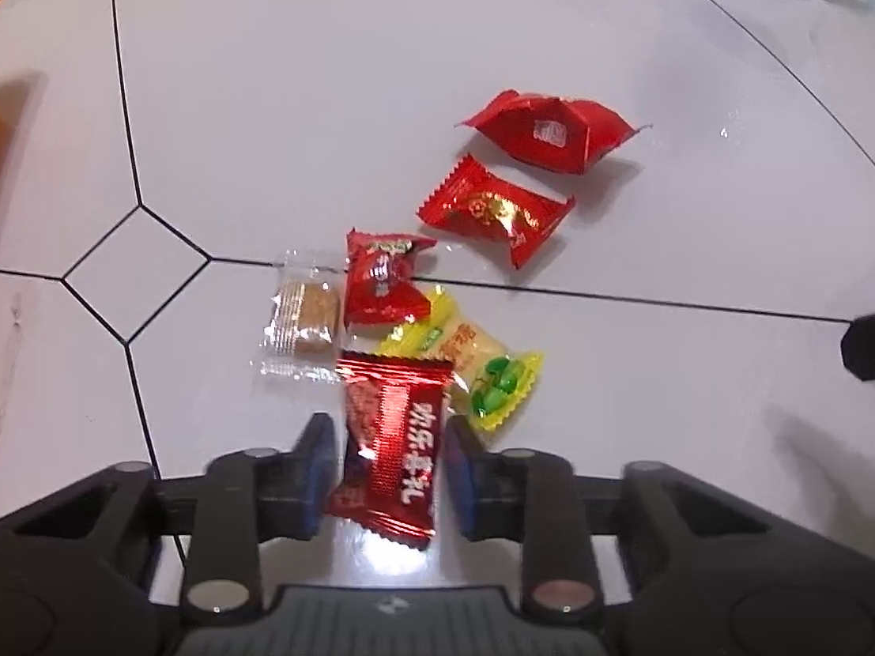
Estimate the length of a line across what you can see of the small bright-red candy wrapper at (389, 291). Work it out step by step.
Actual size ≈ 3.0 cm
Edges: (388, 325), (391, 234)
Size in pixels = √((391 − 388)² + (325 − 234)²) = 91 px
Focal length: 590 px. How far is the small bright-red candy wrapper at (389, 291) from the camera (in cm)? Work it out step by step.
Distance = focal length × actual size / size in pixels = 590 × 3.0 / 91 = 19.5 cm
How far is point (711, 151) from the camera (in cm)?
24.5
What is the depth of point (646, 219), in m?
0.223
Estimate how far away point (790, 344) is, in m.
0.194
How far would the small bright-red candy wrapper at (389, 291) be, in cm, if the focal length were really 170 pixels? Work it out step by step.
Distance = focal length × actual size / size in pixels = 170 × 3.0 / 91 = 5.6 cm
